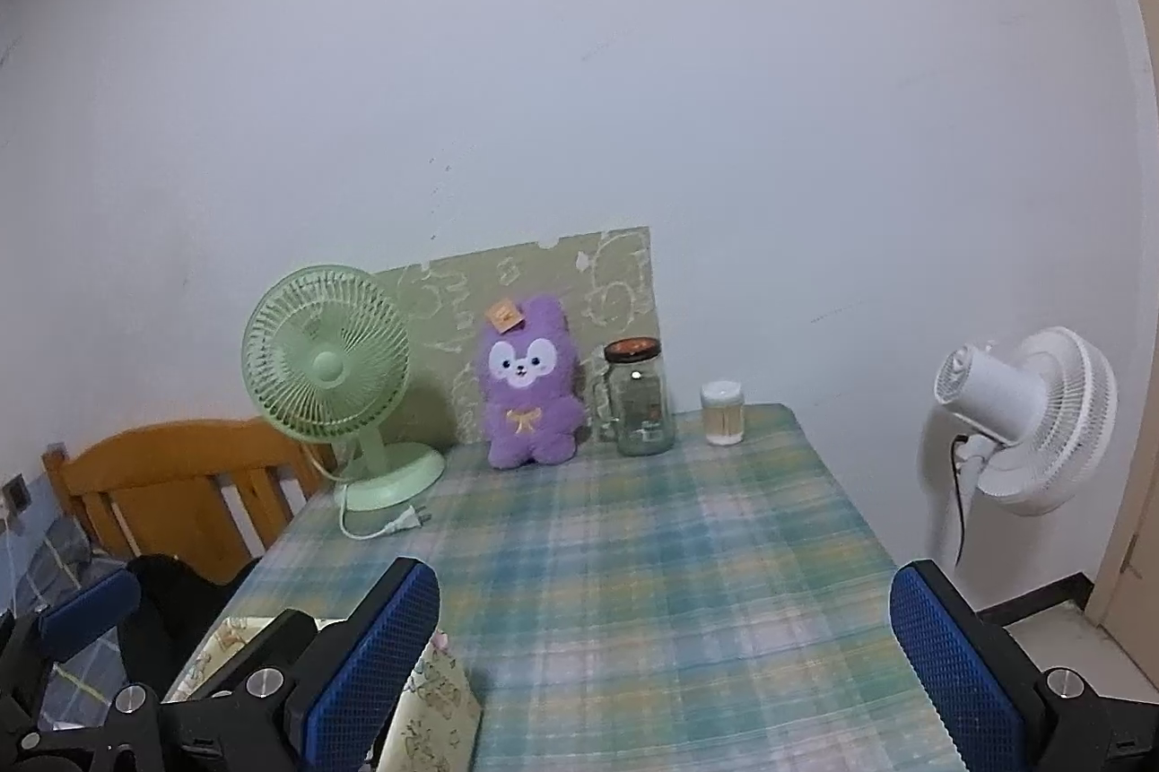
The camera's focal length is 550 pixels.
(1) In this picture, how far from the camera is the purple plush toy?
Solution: approx. 704 mm
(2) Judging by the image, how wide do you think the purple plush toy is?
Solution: approx. 124 mm
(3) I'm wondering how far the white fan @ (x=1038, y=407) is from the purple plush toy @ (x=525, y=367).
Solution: approx. 715 mm
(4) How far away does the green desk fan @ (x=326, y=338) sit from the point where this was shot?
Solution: approx. 542 mm
